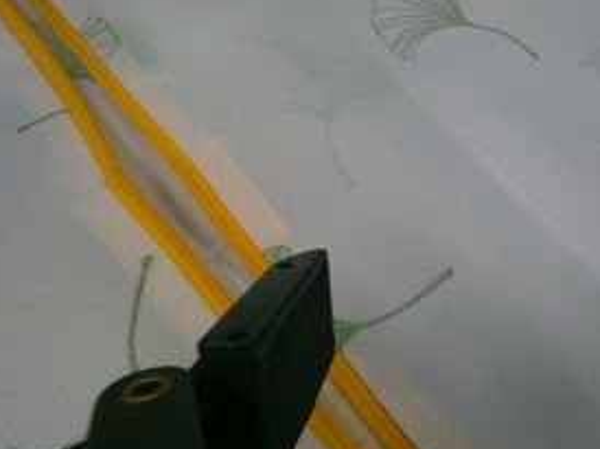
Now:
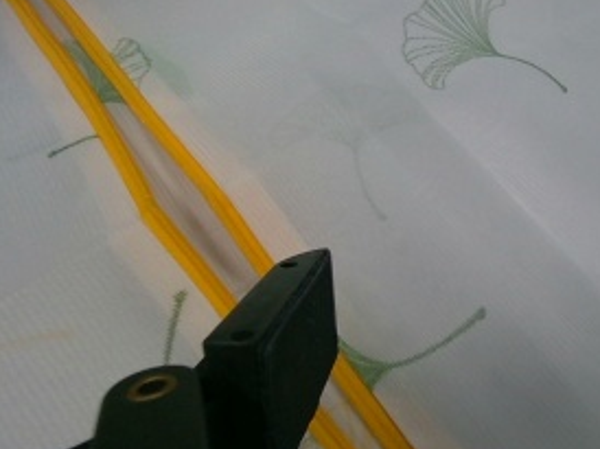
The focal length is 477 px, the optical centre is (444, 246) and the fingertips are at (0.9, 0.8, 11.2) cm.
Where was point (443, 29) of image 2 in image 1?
[412, 0]
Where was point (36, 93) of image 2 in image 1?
[4, 71]
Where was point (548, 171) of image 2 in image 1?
[520, 138]
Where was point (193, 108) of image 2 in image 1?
[163, 83]
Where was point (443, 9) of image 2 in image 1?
out of view
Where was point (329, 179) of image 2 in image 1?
[299, 148]
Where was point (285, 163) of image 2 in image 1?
[255, 133]
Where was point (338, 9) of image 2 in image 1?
out of view
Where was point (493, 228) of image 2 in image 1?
[465, 194]
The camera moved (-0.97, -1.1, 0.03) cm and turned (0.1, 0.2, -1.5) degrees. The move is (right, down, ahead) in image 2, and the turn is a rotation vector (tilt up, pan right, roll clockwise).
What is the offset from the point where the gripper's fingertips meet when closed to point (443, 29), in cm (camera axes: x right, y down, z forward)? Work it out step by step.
Match in image 1: (412, 0)
Lens distortion: small
Corrected for the turn = (412, 0) rotated by (-0.1, -0.2, 1.5) degrees = (417, 0)
Parallax in y = 0 - 29 = -29 px
Pixels from centre = 0 - 246 = -246 px
Depth = (focal length * move down - pixels from centre * move ahead) / parallax = (477 * (-1.1) - (-246) * 0.03) / (-29) = (-524.7 - (-7.38)) / (-29) = -517.32 / (-29) = 17.8 cm
Right of the camera = (x - centre x) * depth / focal length = (443 - 444) * 17.8 / 477 = 0.0 cm
Down from the camera = (y - centre y) * depth / focal length = (29 - 246) * 17.8 / 477 = -8.1 cm
Offset = (right, down, depth) - fingertips = (0.0, -8.1, 17.8) - (0.9, 0.8, 11.2) = (-0.9, -8.9, 6.6) cm
Would closing now pinch that exact spot? no
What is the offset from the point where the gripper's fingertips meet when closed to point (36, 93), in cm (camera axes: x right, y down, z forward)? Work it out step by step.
Match in image 1: (4, 71)
Lens distortion: small
Corrected for the turn = (4, 71) rotated by (-0.1, -0.2, 1.5) degrees = (6, 60)
Parallax in y = 60 - 93 = -33 px
Pixels from centre = 60 - 246 = -186 px
Depth = (focal length * move down - pixels from centre * move ahead) / parallax = (477 * (-1.1) - (-186) * 0.03) / (-33) = (-524.7 - (-5.58)) / (-33) = -519.12 / (-33) = 15.7 cm
Right of the camera ~ -13.6 cm
Down from the camera ~ -5.1 cm
Offset = (right, down, depth) - fingertips = (-13.6, -5.1, 15.7) - (0.9, 0.8, 11.2) = (-14.5, -5.9, 4.5) cm
Would closing now pinch that exact spot? no
